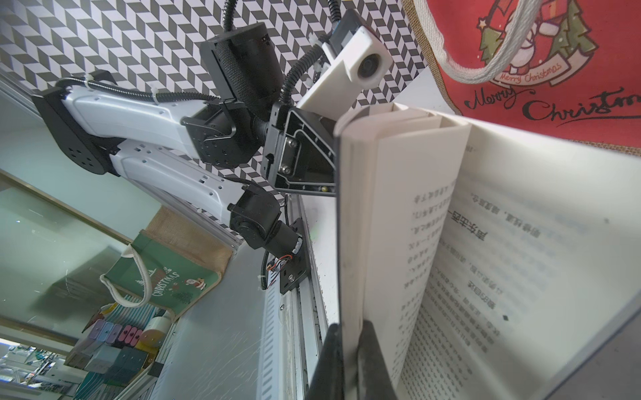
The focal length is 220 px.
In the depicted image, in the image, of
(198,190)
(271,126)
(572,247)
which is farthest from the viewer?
(198,190)

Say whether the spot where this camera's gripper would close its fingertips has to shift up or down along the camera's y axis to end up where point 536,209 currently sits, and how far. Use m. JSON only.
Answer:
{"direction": "up", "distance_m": 0.049}

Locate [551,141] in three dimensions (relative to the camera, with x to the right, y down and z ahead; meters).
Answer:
(0.073, -0.020, 0.074)

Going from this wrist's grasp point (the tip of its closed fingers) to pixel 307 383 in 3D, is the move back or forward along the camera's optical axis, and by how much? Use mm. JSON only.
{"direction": "back", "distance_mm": 32}

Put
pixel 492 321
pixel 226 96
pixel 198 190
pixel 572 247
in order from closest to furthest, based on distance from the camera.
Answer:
pixel 572 247, pixel 492 321, pixel 226 96, pixel 198 190

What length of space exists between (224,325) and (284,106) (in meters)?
0.44

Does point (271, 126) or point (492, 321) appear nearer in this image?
point (492, 321)

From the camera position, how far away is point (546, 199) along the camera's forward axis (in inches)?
3.01

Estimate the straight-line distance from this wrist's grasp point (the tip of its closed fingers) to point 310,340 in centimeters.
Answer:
22.0

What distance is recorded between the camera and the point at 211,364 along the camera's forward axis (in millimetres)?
398

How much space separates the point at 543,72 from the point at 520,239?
0.660 feet

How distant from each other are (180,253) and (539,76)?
0.75 metres

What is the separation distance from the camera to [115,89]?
11.19 inches

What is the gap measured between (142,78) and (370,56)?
60.0 centimetres

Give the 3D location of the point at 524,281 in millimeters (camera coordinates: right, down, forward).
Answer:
(78, 28, 90)

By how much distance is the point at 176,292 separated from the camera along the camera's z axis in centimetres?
64.1

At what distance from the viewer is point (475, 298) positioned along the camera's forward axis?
115 millimetres

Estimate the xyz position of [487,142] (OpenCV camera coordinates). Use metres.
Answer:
(0.063, -0.024, 0.089)

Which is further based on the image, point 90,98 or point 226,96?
point 90,98

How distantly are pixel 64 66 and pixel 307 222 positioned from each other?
0.60 meters

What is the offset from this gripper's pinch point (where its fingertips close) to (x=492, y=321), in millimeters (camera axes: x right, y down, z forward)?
(79, 3, 16)

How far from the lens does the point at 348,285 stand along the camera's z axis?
7.2 centimetres

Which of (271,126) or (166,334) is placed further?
(166,334)

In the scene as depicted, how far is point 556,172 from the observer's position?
72 mm

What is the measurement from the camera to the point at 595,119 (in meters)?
0.19

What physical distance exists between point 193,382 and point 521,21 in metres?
0.62

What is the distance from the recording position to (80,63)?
48.1cm
